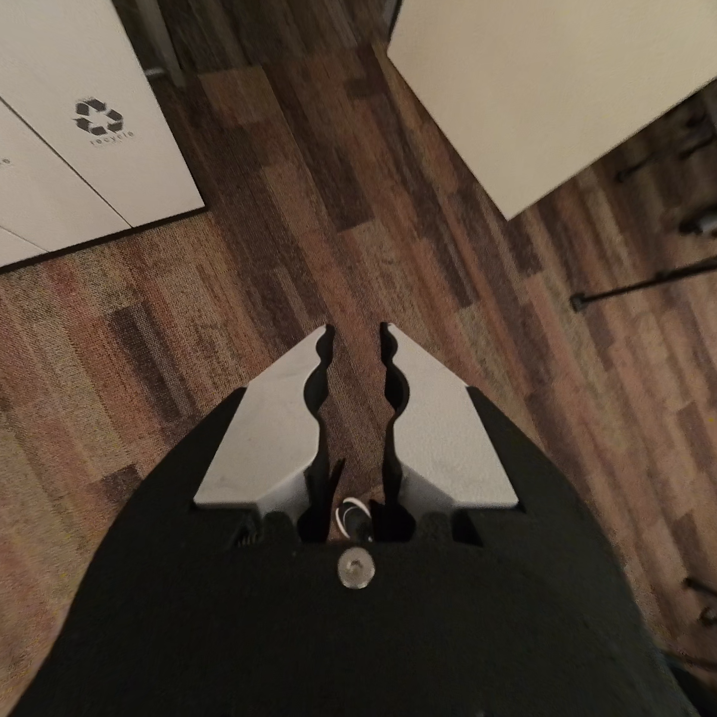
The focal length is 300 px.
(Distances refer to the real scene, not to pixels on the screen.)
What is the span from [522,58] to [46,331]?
180.6 centimetres

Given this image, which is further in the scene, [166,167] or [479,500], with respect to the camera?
[166,167]

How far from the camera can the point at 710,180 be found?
1.815 meters

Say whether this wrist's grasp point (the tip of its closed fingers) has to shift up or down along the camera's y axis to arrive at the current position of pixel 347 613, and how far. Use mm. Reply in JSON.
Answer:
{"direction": "down", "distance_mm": 53}

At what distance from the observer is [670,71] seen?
796 millimetres

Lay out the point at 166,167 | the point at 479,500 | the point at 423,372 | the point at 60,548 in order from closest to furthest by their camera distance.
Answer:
the point at 479,500 → the point at 423,372 → the point at 166,167 → the point at 60,548

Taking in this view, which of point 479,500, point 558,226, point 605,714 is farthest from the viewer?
point 558,226

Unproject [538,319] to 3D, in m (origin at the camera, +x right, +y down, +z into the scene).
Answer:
(0.875, -0.191, 1.461)

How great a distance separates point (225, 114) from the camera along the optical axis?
1.161 meters

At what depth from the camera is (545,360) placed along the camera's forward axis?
57.32 inches

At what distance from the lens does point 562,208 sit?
5.033ft

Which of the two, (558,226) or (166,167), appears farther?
(558,226)

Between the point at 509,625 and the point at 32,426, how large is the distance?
1.410m

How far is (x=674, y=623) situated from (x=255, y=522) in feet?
8.520

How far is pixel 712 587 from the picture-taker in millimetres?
1628

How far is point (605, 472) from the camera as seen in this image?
59.24 inches

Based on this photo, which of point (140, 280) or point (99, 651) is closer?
point (99, 651)

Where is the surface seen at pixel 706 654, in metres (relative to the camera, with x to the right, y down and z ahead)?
(1.844, 1.565, 1.593)

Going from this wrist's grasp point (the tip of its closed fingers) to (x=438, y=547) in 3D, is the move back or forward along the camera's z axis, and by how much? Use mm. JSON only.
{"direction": "back", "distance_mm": 100}

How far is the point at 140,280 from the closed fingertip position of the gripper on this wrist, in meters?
1.215

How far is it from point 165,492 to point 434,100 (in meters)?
1.737

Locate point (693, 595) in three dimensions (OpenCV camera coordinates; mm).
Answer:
(1775, 1254, 1595)

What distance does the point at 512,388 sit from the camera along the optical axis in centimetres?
140.4

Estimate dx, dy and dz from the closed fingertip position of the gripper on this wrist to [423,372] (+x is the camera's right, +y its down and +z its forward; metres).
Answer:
(0.021, 0.020, -0.052)

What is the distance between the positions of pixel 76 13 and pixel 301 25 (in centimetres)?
114.9

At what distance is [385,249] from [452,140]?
61.6 centimetres

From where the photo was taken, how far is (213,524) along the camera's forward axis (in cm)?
5.9
